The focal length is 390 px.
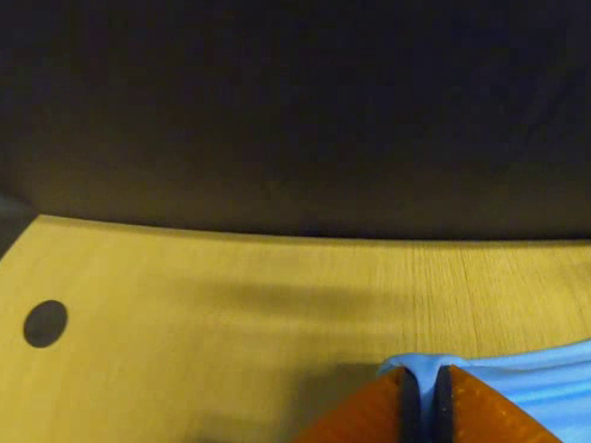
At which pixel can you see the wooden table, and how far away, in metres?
(206, 322), 0.255 metres

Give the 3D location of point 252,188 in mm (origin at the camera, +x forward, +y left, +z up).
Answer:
(248, 29, 23)

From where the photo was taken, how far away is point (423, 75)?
0.474 feet

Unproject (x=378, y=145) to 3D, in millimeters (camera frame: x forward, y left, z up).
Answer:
(191, -42, 45)

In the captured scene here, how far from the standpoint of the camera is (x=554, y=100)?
0.447ft

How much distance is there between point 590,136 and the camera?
148mm

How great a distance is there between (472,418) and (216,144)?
0.19 metres

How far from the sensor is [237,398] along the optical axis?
0.695ft

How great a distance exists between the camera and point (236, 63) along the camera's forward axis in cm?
15.8

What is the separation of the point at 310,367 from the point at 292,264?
0.283 feet

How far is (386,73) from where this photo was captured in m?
0.15

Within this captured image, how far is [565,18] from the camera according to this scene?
0.322 feet

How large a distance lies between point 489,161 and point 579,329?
143 mm

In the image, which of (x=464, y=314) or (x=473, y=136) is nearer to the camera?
(x=473, y=136)

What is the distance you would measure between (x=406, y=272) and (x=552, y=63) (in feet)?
0.59

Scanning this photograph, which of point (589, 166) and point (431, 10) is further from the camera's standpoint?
point (589, 166)

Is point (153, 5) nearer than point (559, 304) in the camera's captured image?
Yes

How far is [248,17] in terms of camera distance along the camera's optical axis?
0.14 metres
